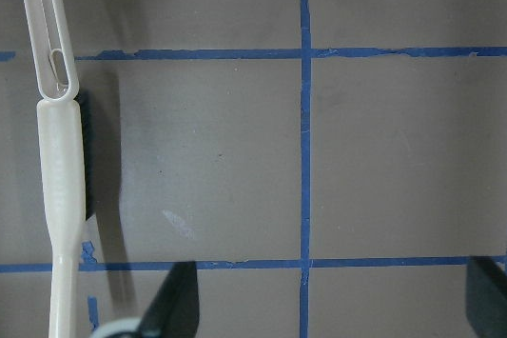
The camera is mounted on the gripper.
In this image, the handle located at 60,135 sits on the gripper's left.
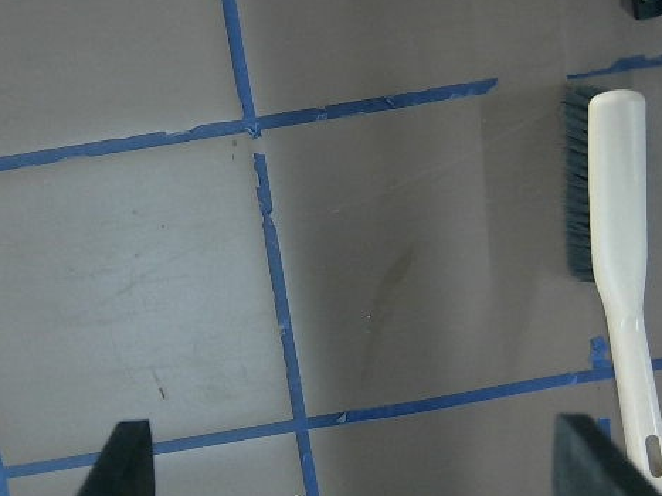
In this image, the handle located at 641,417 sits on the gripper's right.
